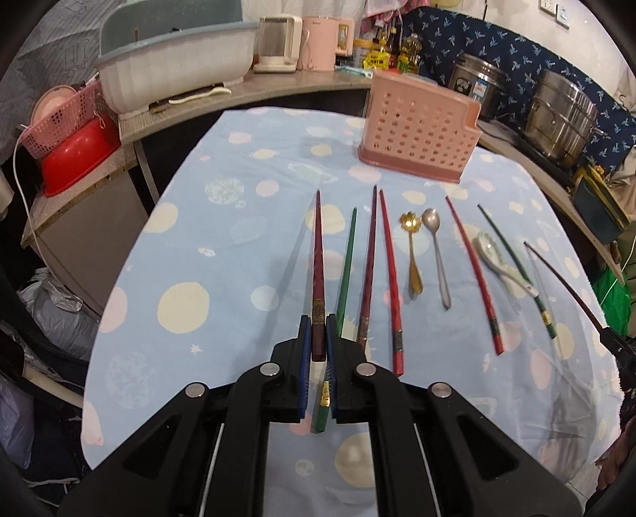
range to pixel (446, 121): 28.0 centimeters
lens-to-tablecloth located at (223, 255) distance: 23.4 centimeters
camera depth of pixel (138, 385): 13.9 centimeters
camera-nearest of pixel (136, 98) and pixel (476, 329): pixel (476, 329)
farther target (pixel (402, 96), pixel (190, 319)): pixel (402, 96)
